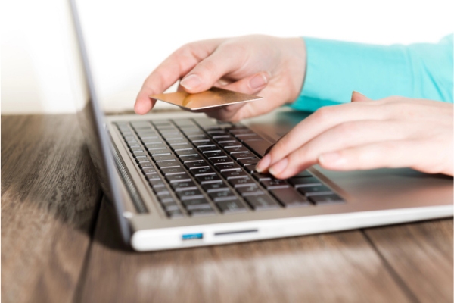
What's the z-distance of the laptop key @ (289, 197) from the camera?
~44.0 cm
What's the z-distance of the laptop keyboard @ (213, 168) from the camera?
~49.3 cm
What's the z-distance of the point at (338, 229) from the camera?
~42.7 cm
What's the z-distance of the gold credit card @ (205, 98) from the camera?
~57.0 cm
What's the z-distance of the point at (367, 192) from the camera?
~45.8 cm
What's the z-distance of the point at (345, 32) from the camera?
~84.5 cm
